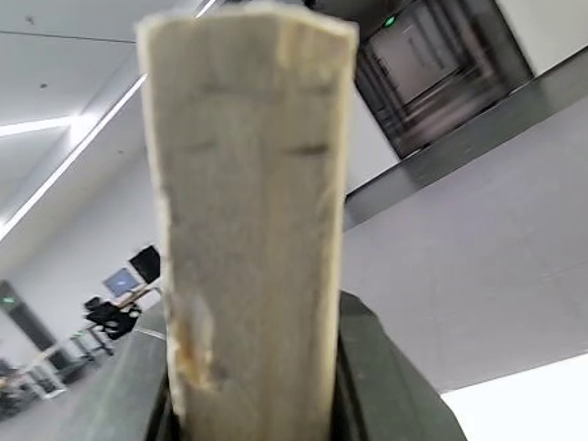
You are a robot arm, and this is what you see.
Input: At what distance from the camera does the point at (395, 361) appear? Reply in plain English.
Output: The estimated depth of the point at (395, 361) from the camera is 0.064 meters.
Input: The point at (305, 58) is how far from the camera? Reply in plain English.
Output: From where the picture was taken, the point at (305, 58) is about 0.053 meters away.
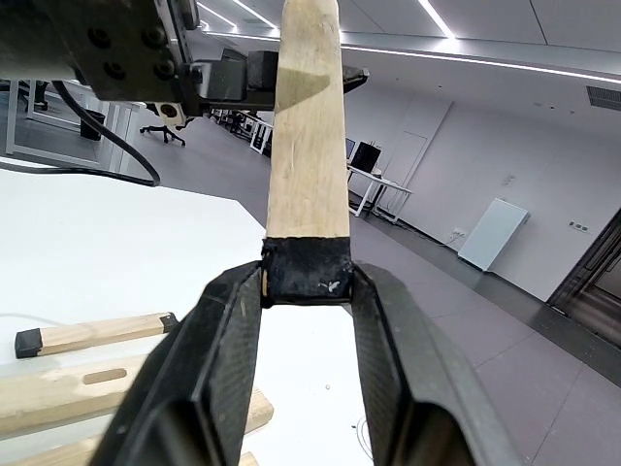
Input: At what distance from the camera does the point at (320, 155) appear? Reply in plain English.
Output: The estimated depth of the point at (320, 155) from the camera is 0.111 meters.
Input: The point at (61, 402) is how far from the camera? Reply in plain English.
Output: From where the picture was taken, the point at (61, 402) is about 0.207 meters away.
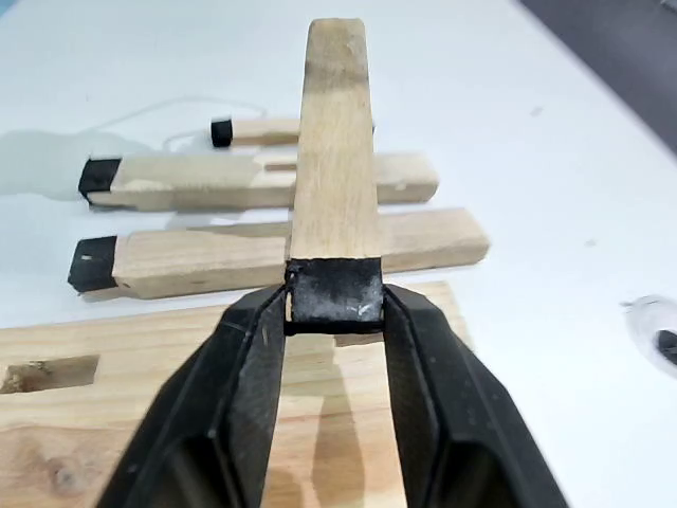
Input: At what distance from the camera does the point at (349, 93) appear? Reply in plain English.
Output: The estimated depth of the point at (349, 93) from the camera is 0.142 meters.
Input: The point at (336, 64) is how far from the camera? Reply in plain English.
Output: From where the picture was taken, the point at (336, 64) is about 0.151 meters away.
